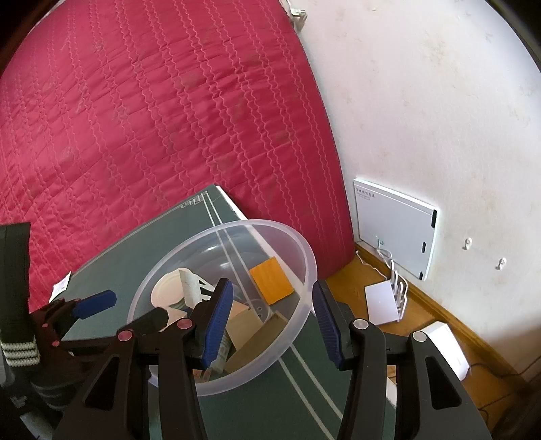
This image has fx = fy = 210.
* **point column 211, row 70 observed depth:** 19.8 inches
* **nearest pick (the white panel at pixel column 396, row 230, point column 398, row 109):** Point column 398, row 109
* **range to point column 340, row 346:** 2.6 inches
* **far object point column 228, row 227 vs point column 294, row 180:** Point column 294, row 180
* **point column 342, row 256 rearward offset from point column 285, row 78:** 17.5 inches
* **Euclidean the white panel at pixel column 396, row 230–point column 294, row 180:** 17.4 inches
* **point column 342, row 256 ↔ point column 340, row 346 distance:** 40.9 inches
